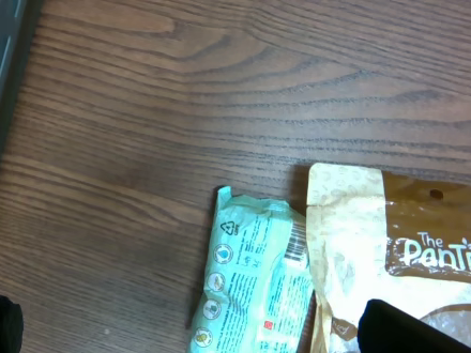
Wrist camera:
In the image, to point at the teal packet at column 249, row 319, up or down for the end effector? down
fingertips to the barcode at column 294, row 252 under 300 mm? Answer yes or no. yes
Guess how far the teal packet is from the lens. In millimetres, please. about 226 mm
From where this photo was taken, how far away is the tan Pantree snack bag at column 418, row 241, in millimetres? about 193 mm
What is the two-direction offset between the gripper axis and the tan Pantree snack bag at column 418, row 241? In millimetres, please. 131 mm right and 37 mm down
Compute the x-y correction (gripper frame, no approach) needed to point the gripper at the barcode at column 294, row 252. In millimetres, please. 72 mm right and 63 mm down
